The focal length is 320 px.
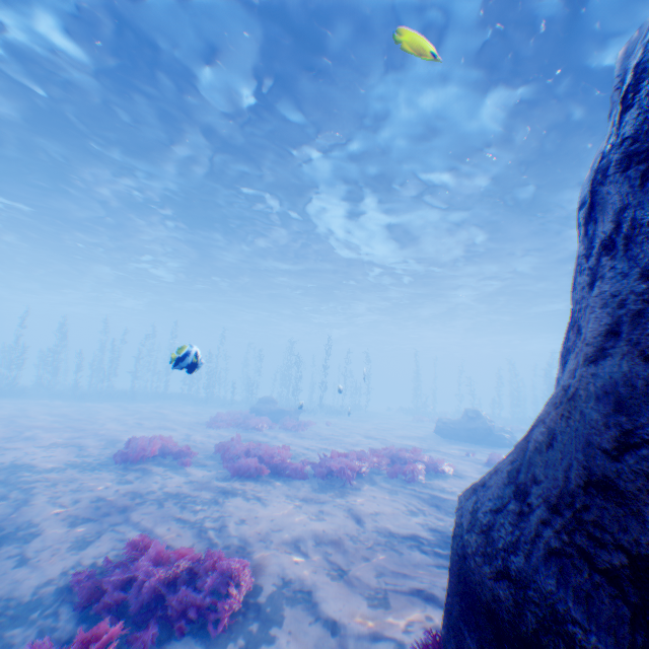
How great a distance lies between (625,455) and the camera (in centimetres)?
192

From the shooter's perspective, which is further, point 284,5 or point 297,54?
point 297,54

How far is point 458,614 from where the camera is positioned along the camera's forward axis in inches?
113

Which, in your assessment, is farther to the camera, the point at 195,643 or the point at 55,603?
the point at 55,603

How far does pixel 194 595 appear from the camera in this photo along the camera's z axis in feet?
14.1

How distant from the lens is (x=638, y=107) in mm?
2434

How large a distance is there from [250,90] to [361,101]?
3831mm

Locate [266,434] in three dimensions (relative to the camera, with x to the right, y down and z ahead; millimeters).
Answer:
(-3215, 6066, 17891)

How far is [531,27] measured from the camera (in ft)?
28.3

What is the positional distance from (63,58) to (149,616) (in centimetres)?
1524

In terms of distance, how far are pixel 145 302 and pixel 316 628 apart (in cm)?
5207

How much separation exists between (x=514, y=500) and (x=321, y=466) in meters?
8.99

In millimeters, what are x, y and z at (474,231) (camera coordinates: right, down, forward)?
(9046, -5612, 19625)

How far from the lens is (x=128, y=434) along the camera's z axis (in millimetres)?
15000

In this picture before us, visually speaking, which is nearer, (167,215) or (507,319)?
(167,215)

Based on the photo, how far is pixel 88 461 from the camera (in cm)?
1032

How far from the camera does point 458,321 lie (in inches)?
1761

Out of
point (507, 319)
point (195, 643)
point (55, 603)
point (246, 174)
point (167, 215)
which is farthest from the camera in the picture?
point (507, 319)

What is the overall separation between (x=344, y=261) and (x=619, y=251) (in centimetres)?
2372

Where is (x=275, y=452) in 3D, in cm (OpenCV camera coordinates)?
(-171, 446, 1128)

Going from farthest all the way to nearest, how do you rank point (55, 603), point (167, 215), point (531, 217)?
point (167, 215) → point (531, 217) → point (55, 603)

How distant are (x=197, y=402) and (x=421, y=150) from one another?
31.5m

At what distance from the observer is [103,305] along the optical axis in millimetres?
53438
